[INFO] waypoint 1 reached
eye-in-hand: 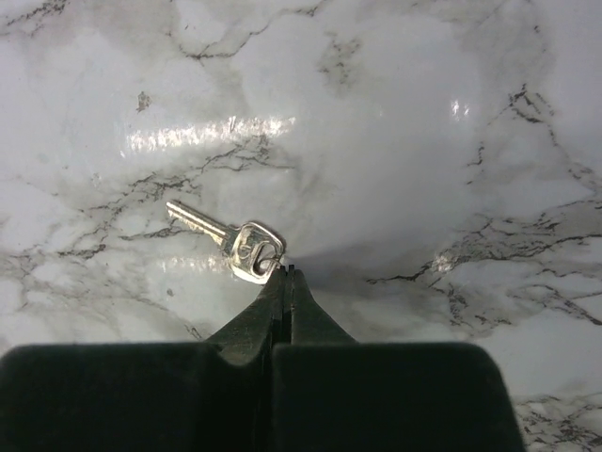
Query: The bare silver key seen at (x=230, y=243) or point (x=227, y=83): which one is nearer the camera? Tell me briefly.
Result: Pretty sure it's point (x=227, y=83).
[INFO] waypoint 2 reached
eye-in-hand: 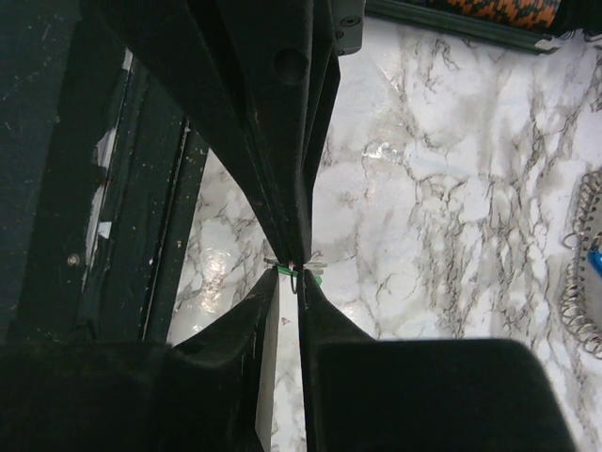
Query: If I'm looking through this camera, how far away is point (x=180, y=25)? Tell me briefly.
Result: About 0.076 metres.
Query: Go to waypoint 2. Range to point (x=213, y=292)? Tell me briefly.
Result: I'd estimate 0.355 metres.
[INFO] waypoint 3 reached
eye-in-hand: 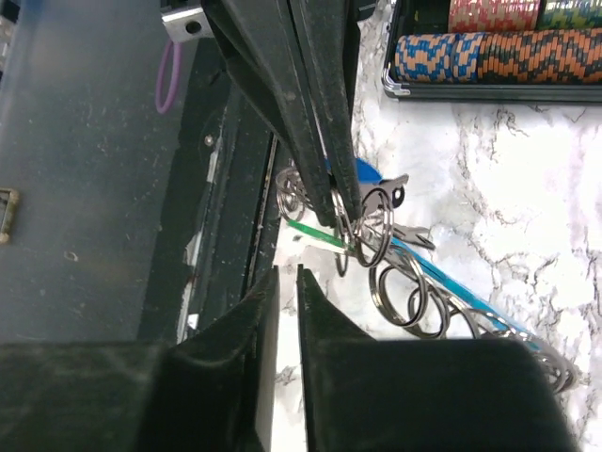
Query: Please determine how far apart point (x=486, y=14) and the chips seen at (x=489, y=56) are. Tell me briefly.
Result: Straight line: 0.041 metres.
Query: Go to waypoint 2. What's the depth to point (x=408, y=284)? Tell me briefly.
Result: Looks like 0.351 metres.
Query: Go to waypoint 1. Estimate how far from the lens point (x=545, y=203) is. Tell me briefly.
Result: Approximately 0.121 metres.
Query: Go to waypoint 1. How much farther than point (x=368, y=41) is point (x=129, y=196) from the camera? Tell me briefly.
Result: by 0.042 metres
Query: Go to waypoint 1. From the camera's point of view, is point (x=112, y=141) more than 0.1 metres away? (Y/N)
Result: Y
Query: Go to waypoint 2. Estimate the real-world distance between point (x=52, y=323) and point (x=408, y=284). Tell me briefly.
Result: That's roughly 0.347 metres.
